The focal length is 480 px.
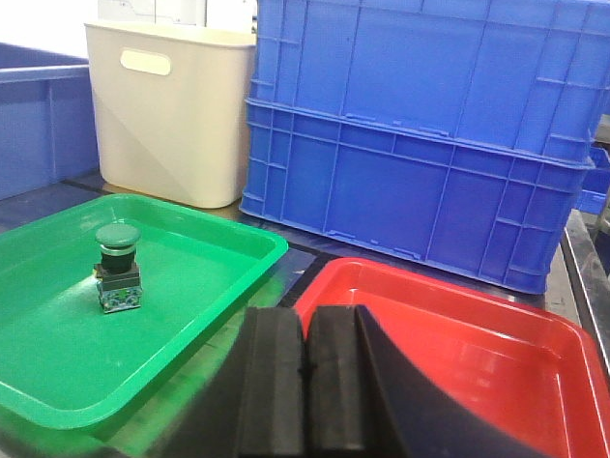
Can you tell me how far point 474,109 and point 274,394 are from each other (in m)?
0.517

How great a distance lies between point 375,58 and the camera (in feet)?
1.815

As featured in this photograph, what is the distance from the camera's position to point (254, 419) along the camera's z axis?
7.4cm

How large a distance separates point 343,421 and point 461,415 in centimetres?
1.8

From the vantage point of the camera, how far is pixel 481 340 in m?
0.477

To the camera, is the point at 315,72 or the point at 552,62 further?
the point at 315,72

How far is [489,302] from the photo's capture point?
0.491 meters

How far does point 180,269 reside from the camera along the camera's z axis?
532mm

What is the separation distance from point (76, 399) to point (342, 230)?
1.248ft

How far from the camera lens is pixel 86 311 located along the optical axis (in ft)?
1.452

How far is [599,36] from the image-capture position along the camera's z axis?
465 millimetres

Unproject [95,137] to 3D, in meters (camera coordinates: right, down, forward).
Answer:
(-0.336, -0.146, 0.765)

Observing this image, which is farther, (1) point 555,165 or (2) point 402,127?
(2) point 402,127

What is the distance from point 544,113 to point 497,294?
210 mm

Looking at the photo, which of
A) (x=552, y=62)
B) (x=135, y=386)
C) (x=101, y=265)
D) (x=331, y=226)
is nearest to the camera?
(x=135, y=386)

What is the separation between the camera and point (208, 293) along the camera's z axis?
1.623 feet

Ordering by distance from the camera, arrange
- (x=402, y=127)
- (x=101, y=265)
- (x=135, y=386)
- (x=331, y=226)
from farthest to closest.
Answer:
(x=331, y=226), (x=402, y=127), (x=101, y=265), (x=135, y=386)

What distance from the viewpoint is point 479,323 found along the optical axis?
1.624 feet

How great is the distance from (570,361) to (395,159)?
11.03 inches

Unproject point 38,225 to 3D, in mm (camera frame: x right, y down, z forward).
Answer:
(-292, -4, 526)

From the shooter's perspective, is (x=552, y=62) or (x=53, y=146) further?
(x=53, y=146)

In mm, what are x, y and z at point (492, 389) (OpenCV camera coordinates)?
(159, 137, 414)

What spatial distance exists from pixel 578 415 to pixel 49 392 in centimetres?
39.8
